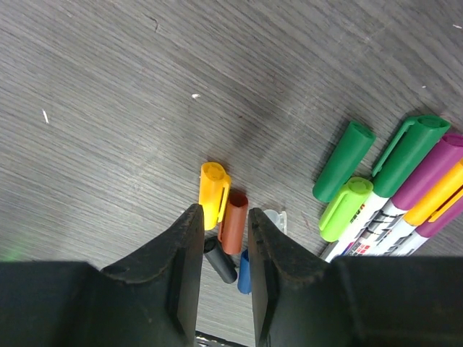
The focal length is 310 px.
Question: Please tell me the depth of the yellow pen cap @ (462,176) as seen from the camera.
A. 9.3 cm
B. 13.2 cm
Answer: B.

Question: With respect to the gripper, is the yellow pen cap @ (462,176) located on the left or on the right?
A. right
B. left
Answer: A.

